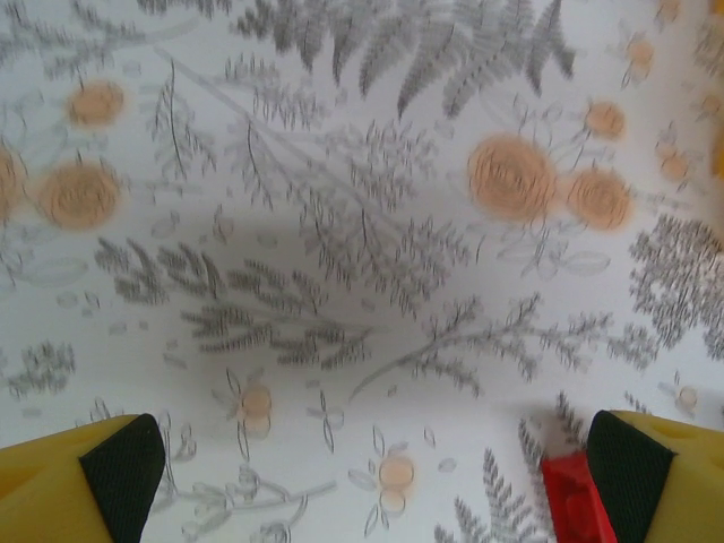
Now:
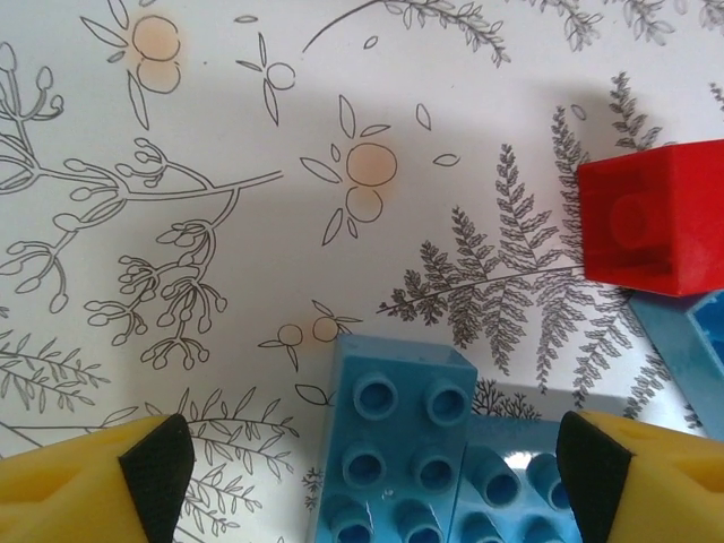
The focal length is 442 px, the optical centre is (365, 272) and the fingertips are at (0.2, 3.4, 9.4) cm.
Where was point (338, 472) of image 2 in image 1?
out of view
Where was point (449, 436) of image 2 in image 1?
out of view
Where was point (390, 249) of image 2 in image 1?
[413, 534]
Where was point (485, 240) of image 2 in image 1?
[480, 521]
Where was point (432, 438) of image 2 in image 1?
out of view
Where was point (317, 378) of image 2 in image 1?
out of view
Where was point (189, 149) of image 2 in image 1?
[275, 472]
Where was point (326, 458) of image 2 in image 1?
out of view
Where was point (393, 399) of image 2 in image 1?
out of view
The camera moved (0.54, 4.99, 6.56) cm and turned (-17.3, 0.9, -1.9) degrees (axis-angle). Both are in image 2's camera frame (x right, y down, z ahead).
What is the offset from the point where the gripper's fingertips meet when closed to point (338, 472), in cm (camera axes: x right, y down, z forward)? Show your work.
Match in image 1: out of view, so can't triangulate
Depth ≈ 10.0 cm
Right of the camera = (x − centre x) × depth ÷ focal length = (338 − 365) × 10.0 ÷ 442 = -0.6 cm
Down from the camera = (y − centre y) × depth ÷ focal length = (472 − 272) × 10.0 ÷ 442 = 4.5 cm
From the fingertips = (right, down, depth) − fingertips = (-0.6, 4.5, 10.0) − (0.2, 3.4, 9.4) = (-0.8, 1.1, 0.6) cm
Between the fingers? maybe
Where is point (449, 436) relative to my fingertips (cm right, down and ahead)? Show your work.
Match in image 1: out of view, so can't triangulate
Depth ≈ 10.1 cm
Right of the camera = (x − centre x) × depth ÷ focal length = (449 − 365) × 10.1 ÷ 442 = 1.9 cm
Down from the camera = (y − centre y) × depth ÷ focal length = (436 − 272) × 10.1 ÷ 442 = 3.7 cm
From the fingertips = (right, down, depth) − fingertips = (1.9, 3.7, 10.1) − (0.2, 3.4, 9.4) = (1.7, 0.3, 0.7) cm
Between the fingers? maybe
